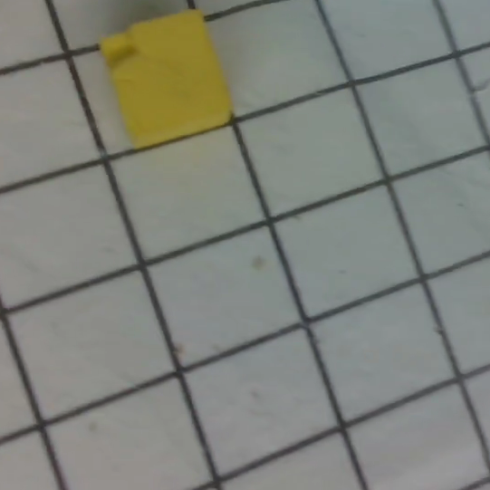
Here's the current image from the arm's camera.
**What width must the gripper clear to close on the yellow block at (159,56)?**
3.5 centimetres

